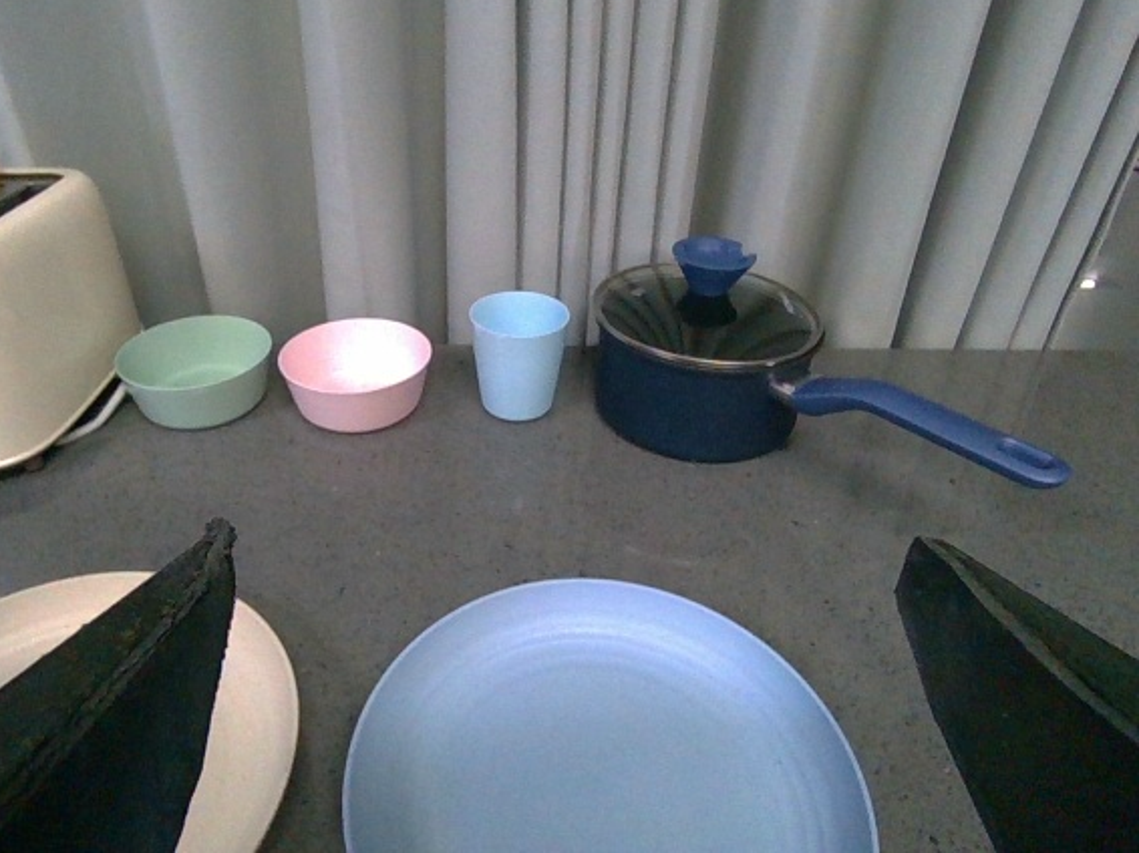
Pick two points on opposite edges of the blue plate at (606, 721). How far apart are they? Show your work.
Actual size ≈ 21.6 cm
Edges: (361, 715), (832, 715)
Apparent size = 832 − 361 = 471 px
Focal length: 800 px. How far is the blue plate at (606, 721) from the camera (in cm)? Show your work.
Depth = focal length × actual size / apparent size = 800 × 21.6 / 471 = 36.7 cm
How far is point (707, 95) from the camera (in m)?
0.61
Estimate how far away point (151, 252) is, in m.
0.71
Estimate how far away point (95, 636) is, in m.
0.08
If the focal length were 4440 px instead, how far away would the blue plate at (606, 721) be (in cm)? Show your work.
Depth = focal length × actual size / apparent size = 4440 × 21.6 / 471 = 203.6 cm
